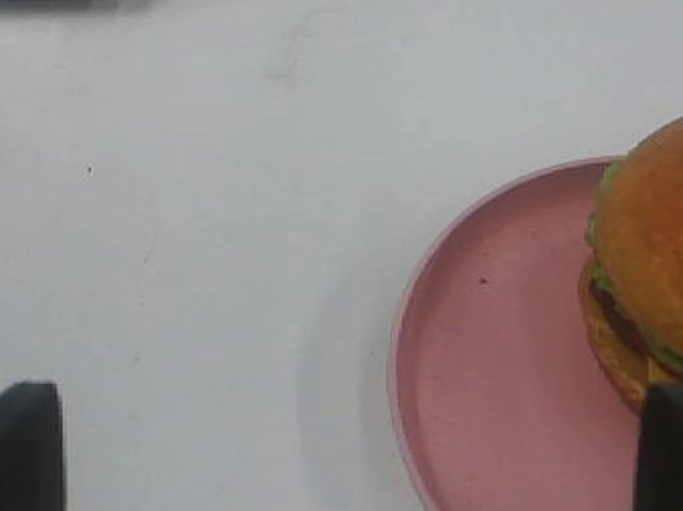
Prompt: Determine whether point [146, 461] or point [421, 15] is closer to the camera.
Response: point [146, 461]

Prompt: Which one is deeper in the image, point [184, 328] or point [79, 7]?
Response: point [79, 7]

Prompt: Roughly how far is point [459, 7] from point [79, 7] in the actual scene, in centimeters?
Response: 19.8 centimeters

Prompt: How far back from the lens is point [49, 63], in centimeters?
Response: 49.7 centimeters

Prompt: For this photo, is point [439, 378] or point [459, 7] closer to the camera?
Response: point [439, 378]

